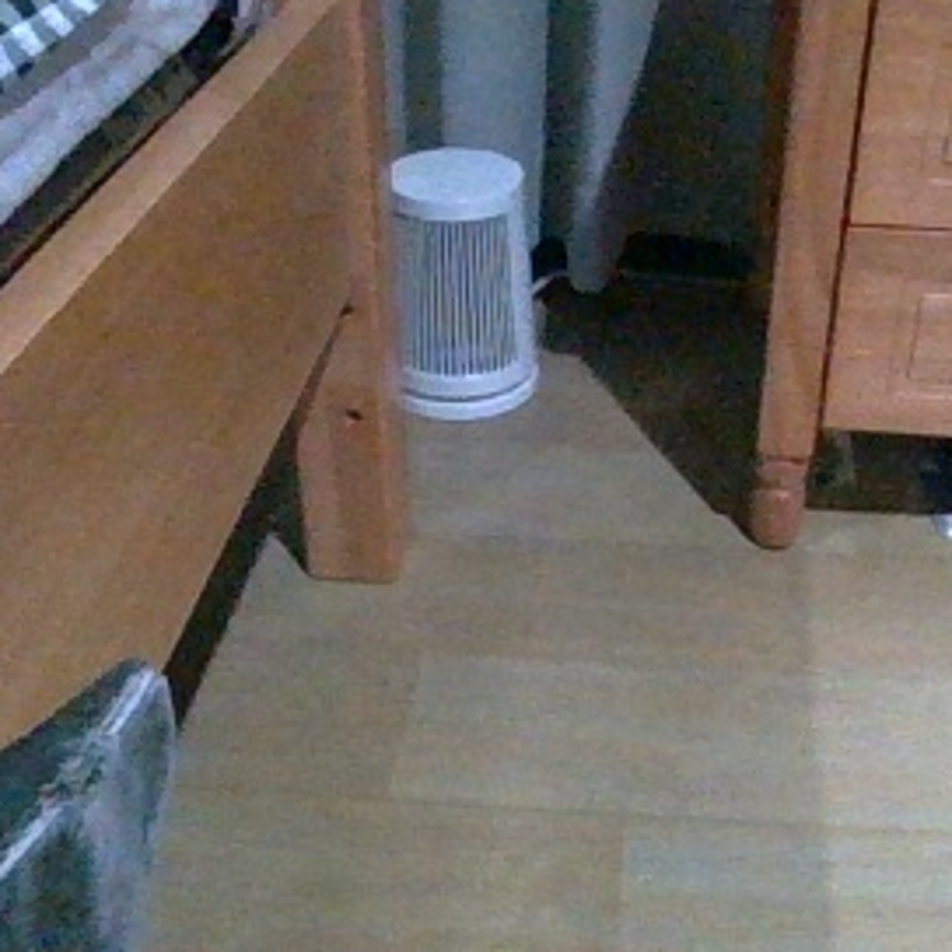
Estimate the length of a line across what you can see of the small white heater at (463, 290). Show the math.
Actual size: about 19.5 cm
Edge pixels: (455, 147), (471, 416)
Size in the image = sqrt((471 - 455)^2 + (416 - 147)^2) = 269 px
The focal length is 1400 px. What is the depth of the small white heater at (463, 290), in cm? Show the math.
Distance = focal length * actual size / size in the image = 1400 * 19.5 / 269 = 101.5 cm
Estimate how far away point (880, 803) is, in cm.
78.8
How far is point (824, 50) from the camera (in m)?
0.785
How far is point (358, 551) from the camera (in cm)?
92.8
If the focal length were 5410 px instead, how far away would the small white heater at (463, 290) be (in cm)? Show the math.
Distance = focal length * actual size / size in the image = 5410 * 19.5 / 269 = 392.2 cm
